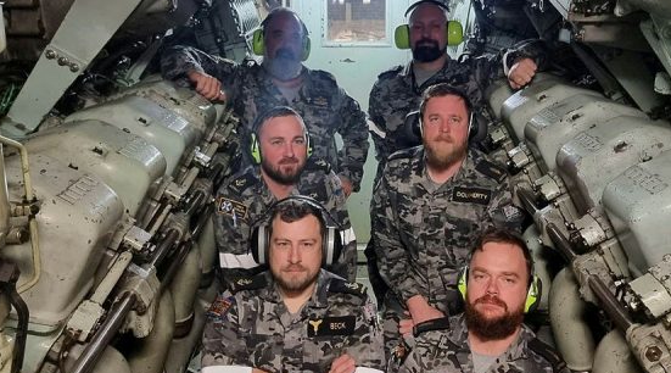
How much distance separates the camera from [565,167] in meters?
3.34

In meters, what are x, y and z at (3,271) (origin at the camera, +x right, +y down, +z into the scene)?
(-0.90, 0.23, 1.98)

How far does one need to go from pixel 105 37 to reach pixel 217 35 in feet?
10.2

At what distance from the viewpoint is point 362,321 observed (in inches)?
115

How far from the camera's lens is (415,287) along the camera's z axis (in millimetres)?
3736

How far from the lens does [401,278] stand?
12.4ft

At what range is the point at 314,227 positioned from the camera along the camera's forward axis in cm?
294

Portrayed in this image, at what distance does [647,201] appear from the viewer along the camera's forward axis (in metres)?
2.39

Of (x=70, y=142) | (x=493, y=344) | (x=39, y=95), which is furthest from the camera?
(x=39, y=95)

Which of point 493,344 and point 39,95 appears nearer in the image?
point 493,344

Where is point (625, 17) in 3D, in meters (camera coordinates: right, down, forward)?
(1.40, -0.81, 3.34)

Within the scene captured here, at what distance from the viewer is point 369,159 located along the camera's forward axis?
7.84 meters

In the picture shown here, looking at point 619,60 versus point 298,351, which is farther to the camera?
point 619,60

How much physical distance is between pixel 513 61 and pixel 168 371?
2.99 meters

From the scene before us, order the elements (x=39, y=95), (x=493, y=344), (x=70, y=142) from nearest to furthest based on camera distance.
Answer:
(x=493, y=344) < (x=70, y=142) < (x=39, y=95)

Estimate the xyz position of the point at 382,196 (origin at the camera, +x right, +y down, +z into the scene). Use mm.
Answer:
(263, 56, 3916)

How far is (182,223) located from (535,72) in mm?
2554

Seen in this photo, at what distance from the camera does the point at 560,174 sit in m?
3.50

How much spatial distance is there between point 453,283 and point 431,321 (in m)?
0.85

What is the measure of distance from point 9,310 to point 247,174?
7.11 feet

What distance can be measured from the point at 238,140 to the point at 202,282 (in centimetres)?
122

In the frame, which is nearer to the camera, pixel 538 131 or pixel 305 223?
pixel 305 223

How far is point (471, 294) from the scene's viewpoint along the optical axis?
2.63 metres
